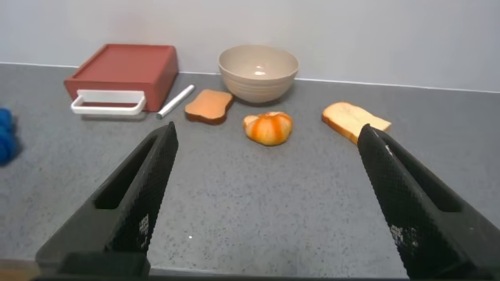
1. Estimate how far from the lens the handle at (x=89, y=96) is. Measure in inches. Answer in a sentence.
The handle at (x=89, y=96) lies at roughly 22.3 inches from the camera.
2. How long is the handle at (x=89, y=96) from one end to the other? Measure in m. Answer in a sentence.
In real life, the handle at (x=89, y=96) is about 0.157 metres long.
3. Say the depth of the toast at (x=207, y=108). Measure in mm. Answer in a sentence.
In this image, the depth of the toast at (x=207, y=108) is roughly 580 millimetres.
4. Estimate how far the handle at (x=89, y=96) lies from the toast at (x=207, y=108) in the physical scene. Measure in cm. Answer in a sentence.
The estimated distance from the handle at (x=89, y=96) to the toast at (x=207, y=108) is 26.5 centimetres.
